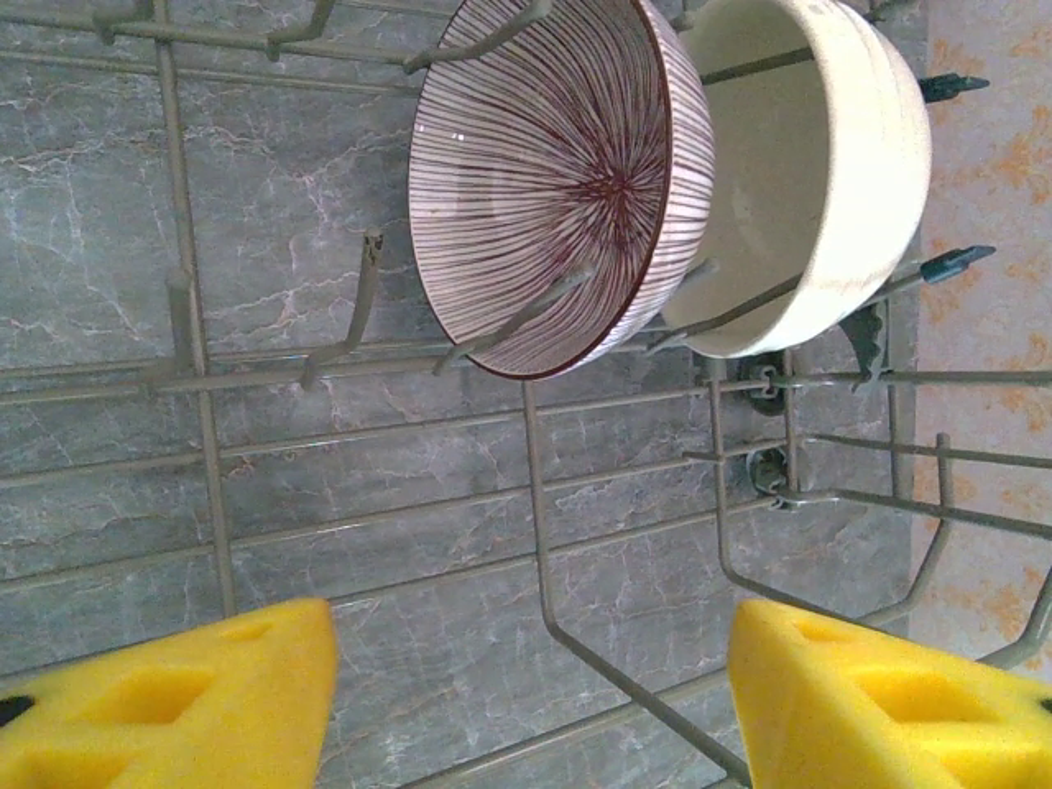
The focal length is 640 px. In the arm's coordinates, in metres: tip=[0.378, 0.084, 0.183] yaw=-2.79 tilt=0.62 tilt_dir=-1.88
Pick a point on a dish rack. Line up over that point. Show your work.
Dish rack: pixel (199, 329)
Where the gripper would land: (359, 489)
Error right in the image ≈ -0.056 m
Error up in the image ≈ 0.059 m
Image right, in the arm's axes = (cos(yaw), sin(yaw)) = (cos(-2.79), sin(-2.79)) = (-0.939, -0.344)
Image up, in the arm's axes = (-sin(yaw), cos(yaw)) = (0.344, -0.939)
Move = error right * image right + error up * image up = -0.056 * (-0.939, -0.344) + 0.059 * (0.344, -0.939) = (0.073, -0.036) m
Goal = tip + move = (0.378, 0.084) + (0.073, -0.036) = (0.451, 0.048) m
Length of the move = sqrt(0.073^2 + (-0.036)^2) = 0.081 m
Lined up before the move (within 0.02 m)? 0.081 >= 0.02, so no
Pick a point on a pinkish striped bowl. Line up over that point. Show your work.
Pinkish striped bowl: pixel (551, 183)
Where the gripper would land: (359, 489)
Error right in the image ≈ 0.054 m
Error up in the image ≈ 0.108 m
Image right, in the arm's axes = (cos(yaw), sin(yaw)) = (cos(-2.79), sin(-2.79)) = (-0.939, -0.344)
Image up, in the arm's axes = (-sin(yaw), cos(yaw)) = (0.344, -0.939)
Move = error right * image right + error up * image up = 0.054 * (-0.939, -0.344) + 0.108 * (0.344, -0.939) = (-0.014, -0.120) m
Goal = tip + move = (0.378, 0.084) + (-0.014, -0.120) = (0.364, -0.036) m
Length of the move = sqrt((-0.014)^2 + (-0.120)^2) = 0.121 m
Lined up before the move (within 0.02 m)? 0.121 >= 0.02, so no
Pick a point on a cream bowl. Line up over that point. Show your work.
Cream bowl: pixel (814, 165)
Where the gripper would land: (359, 489)
Error right in the image ≈ 0.136 m
Error up in the image ≈ 0.114 m
Image right, in the arm's axes = (cos(yaw), sin(yaw)) = (cos(-2.79), sin(-2.79)) = (-0.939, -0.344)
Image up, in the arm's axes = (-sin(yaw), cos(yaw)) = (0.344, -0.939)
Move = error right * image right + error up * image up = 0.136 * (-0.939, -0.344) + 0.114 * (0.344, -0.939) = (-0.088, -0.154) m
Goal = tip + move = (0.378, 0.084) + (-0.088, -0.154) = (0.290, -0.070) m
Length of the move = sqrt((-0.088)^2 + (-0.154)^2) = 0.177 m
Lined up before the move (within 0.02 m)? 0.177 >= 0.02, so no
